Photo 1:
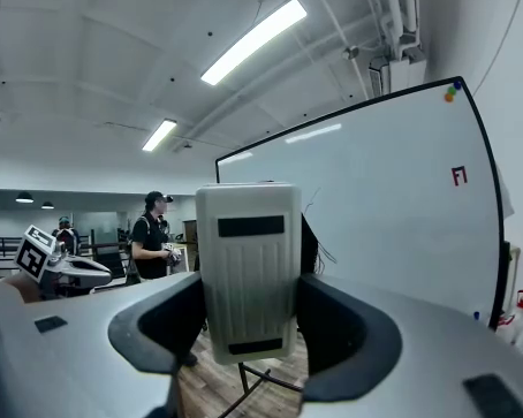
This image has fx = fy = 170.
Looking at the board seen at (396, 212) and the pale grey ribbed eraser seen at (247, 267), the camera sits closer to the pale grey ribbed eraser.
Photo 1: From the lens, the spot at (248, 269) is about 8.5 cm away.
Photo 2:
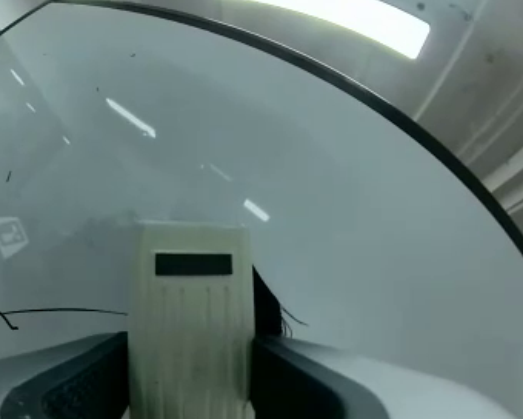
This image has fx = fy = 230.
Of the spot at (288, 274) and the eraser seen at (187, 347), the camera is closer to the eraser seen at (187, 347).
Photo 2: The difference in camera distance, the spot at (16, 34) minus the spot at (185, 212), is 6.6 cm.
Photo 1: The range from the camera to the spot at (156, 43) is 156.1 cm.
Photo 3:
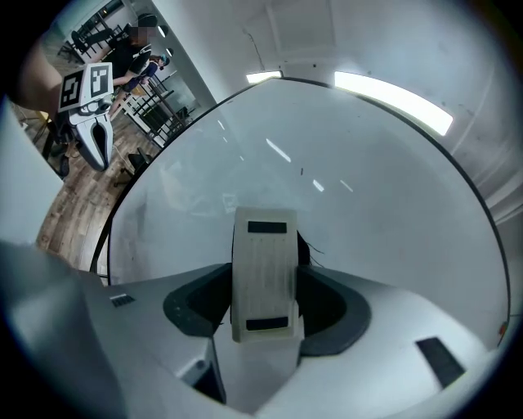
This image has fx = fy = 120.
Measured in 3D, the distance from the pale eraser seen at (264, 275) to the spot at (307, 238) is 6.2 cm.
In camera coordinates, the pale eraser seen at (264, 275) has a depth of 8.7 cm.
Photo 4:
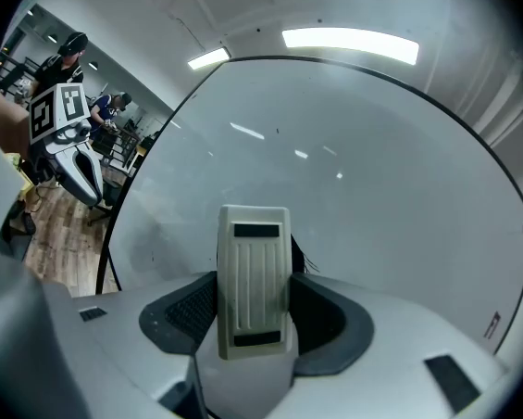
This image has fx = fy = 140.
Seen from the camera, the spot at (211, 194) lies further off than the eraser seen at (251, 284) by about 15.3 cm.
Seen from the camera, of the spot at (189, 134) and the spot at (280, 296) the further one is the spot at (189, 134).
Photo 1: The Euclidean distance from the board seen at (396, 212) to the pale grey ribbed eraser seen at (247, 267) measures 63.4 cm.
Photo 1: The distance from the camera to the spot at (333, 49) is 187.2 cm.
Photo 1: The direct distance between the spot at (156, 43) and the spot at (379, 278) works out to 337.2 cm.
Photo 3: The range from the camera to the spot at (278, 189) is 15.6 cm.
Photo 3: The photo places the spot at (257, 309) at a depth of 8.2 cm.
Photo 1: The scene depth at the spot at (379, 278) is 55.0 cm.
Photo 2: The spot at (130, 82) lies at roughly 18.1 cm from the camera.
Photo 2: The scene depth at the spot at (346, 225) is 16.3 cm.
